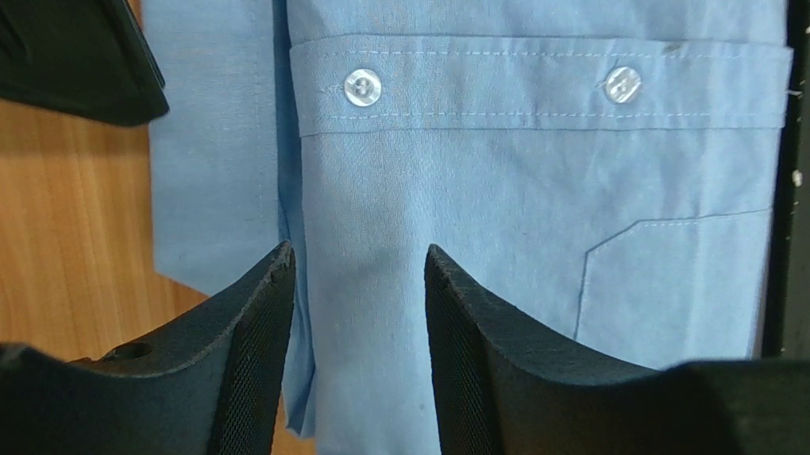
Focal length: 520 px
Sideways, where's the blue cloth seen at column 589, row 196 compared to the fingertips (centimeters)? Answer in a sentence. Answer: The left/right displacement of the blue cloth seen at column 589, row 196 relative to the tool tip is 8.4 centimetres to the right.
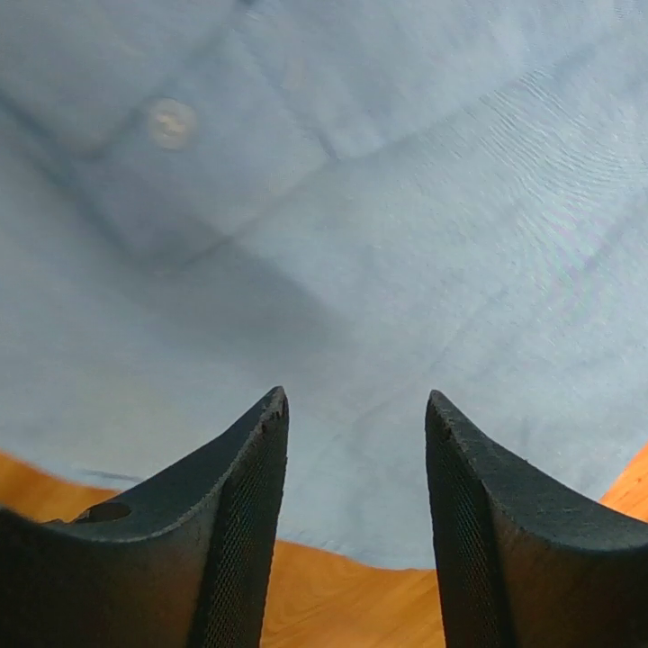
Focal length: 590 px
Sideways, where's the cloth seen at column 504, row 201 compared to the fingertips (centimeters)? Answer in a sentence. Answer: The left/right displacement of the cloth seen at column 504, row 201 relative to the tool tip is 4.7 centimetres to the right.
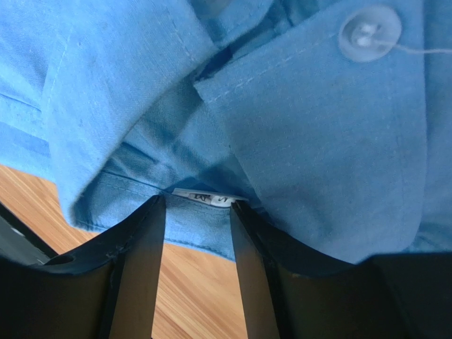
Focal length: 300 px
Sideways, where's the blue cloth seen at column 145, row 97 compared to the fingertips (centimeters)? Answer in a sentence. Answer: The left/right displacement of the blue cloth seen at column 145, row 97 relative to the tool tip is 1.4 centimetres to the left.
